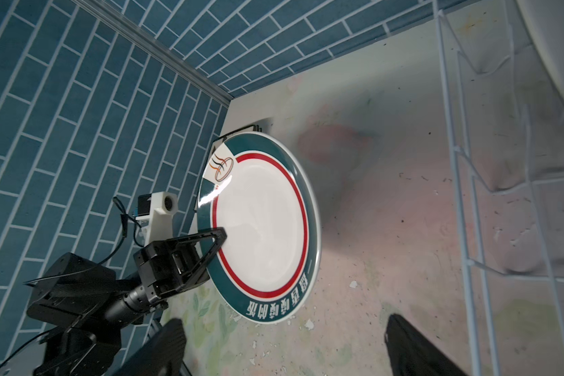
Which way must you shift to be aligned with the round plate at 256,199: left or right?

From what I can see, left.

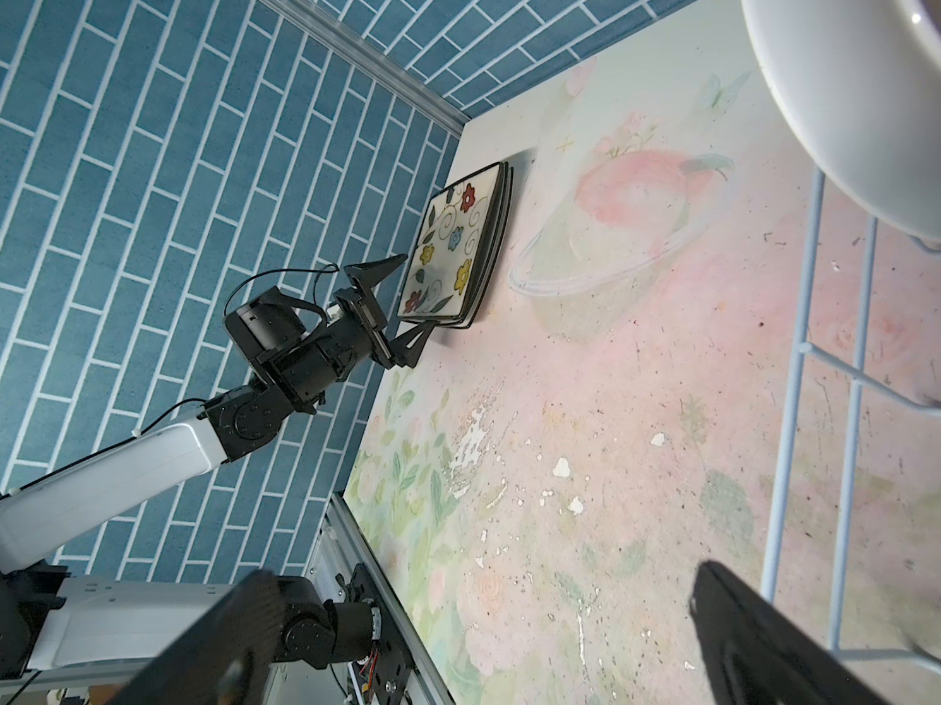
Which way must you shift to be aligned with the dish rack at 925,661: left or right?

From what I can see, right.

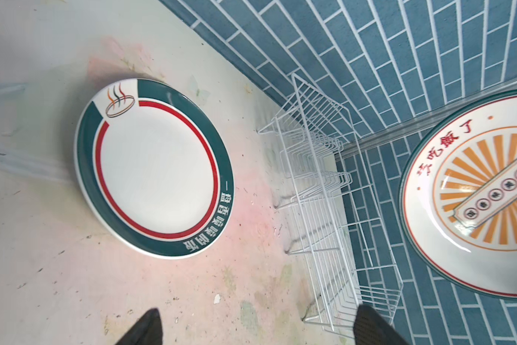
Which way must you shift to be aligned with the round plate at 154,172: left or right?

From what I can see, left.

